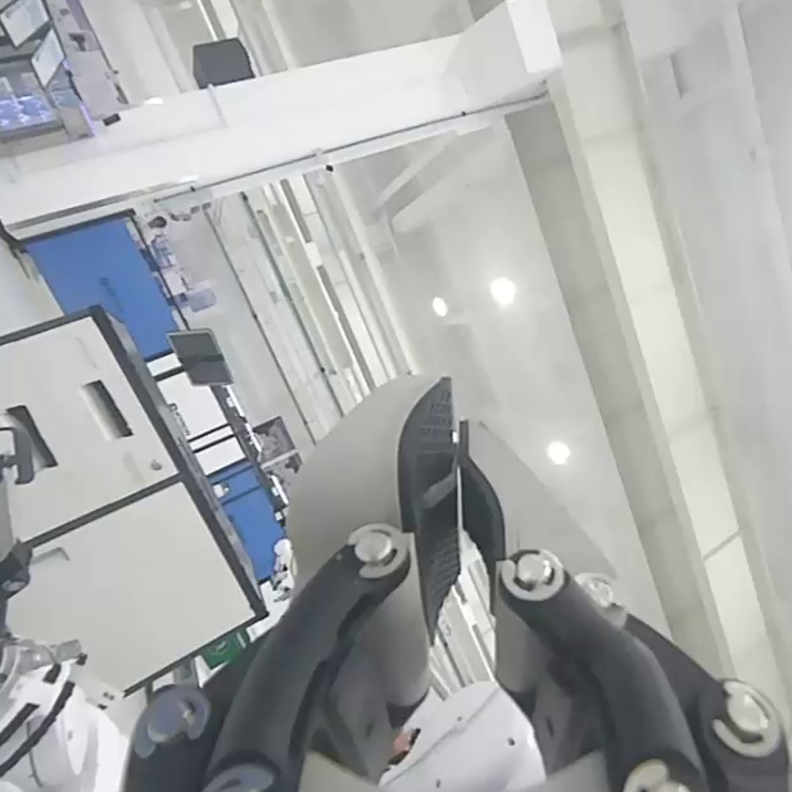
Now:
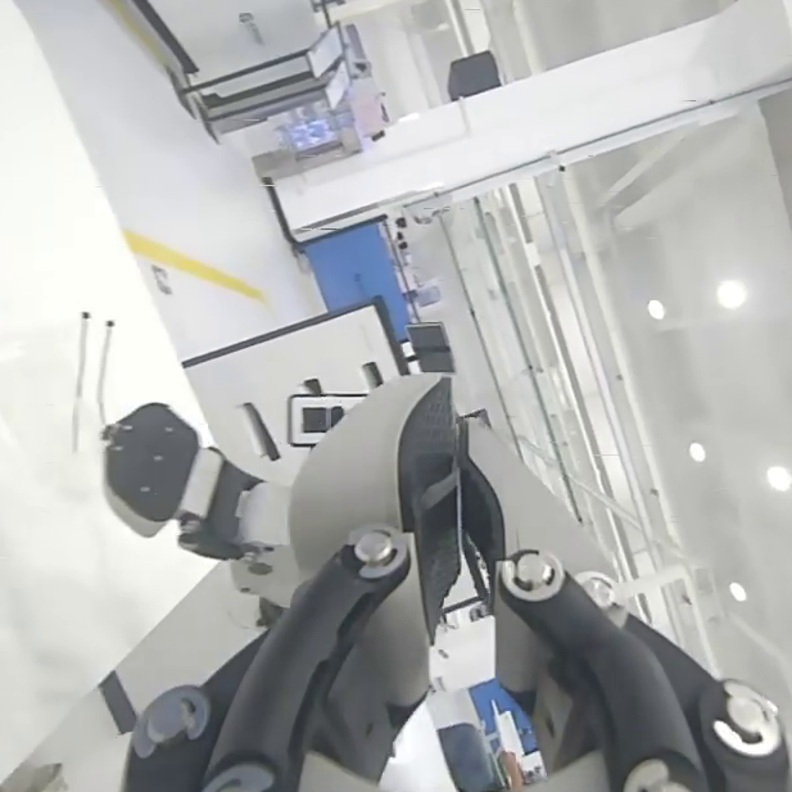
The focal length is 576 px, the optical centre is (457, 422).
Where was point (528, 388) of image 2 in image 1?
[322, 391]
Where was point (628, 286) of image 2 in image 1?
[411, 285]
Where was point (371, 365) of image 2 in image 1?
[96, 384]
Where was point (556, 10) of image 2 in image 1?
[309, 6]
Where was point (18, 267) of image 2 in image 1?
out of view
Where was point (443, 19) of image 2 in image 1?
out of view
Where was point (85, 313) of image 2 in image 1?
out of view
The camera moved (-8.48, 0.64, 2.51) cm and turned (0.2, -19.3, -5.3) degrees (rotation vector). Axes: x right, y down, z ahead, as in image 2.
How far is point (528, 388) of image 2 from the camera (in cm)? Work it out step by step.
Match in image 1: (322, 391)
Lens distortion: small
With the camera's turn undone = (322, 391) rotated by (-0.2, 19.3, 5.3) degrees = (522, 390)
Shift in x = 522 - 528 = -6 px, too small to triangulate
Depth ≈ 534.4 cm
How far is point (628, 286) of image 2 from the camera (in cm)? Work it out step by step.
Match in image 1: (411, 285)
Lens distortion: small
With the camera's turn undone = (411, 285) rotated by (-0.2, 19.3, 5.3) degrees = (622, 288)
Shift in x = 622 - 628 = -6 px, too small to triangulate
Depth ≈ 467.5 cm
